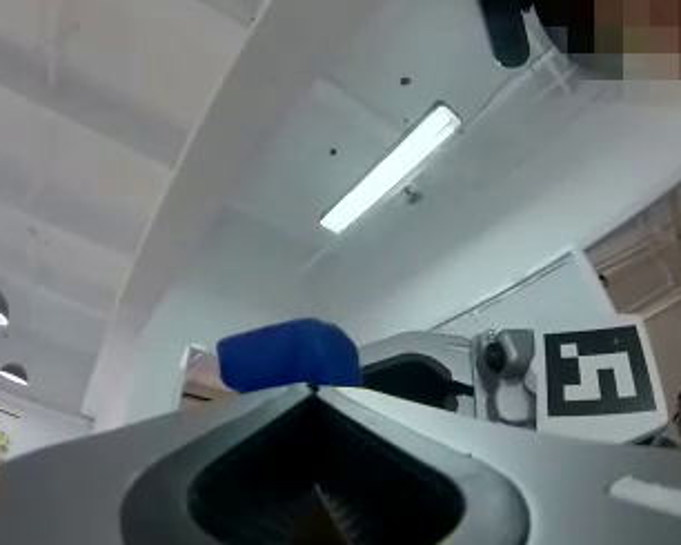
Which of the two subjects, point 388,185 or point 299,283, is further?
point 299,283

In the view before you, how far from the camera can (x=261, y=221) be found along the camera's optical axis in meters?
3.466

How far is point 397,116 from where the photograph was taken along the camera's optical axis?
245.9cm

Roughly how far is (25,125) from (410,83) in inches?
130.21

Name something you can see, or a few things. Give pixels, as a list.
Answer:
- cloth (283, 352)

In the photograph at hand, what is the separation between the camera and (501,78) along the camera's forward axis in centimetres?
218.7

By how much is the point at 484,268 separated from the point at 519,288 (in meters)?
0.348

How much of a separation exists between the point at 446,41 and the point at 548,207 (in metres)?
1.383

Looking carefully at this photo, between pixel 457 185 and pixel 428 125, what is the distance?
1.257 metres

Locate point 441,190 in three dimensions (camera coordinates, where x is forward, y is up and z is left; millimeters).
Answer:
(2974, 743, -940)

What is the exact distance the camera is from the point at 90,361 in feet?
14.377

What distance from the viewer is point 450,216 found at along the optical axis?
2.877 meters

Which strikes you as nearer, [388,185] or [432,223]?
[388,185]

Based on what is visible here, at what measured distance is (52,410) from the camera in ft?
14.367

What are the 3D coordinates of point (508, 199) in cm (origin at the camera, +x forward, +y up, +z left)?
(246.8, 54.9, -132.7)

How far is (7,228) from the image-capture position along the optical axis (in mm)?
2715

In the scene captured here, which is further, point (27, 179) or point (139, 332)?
point (27, 179)

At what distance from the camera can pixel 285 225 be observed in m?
3.528
